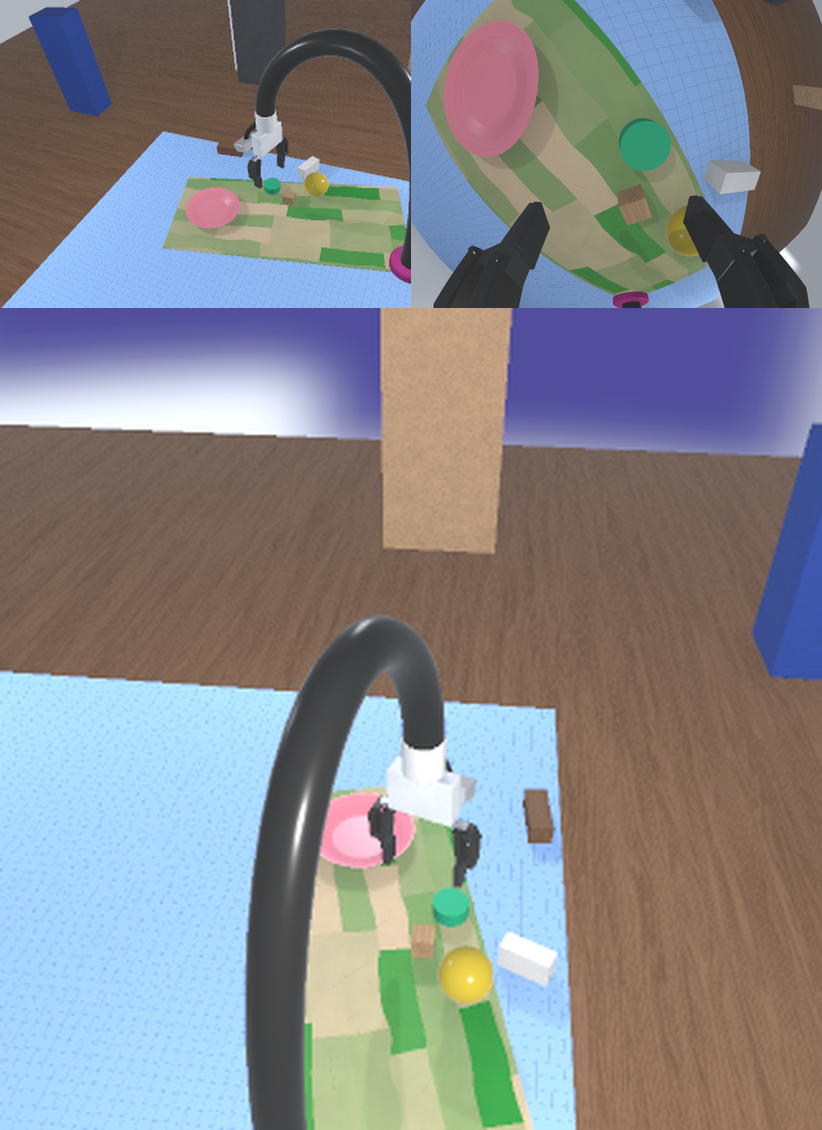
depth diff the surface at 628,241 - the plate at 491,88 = 8.1 centimetres
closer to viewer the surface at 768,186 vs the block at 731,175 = The block at 731,175
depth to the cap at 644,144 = 14.6 centimetres
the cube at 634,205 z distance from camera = 15.8 centimetres
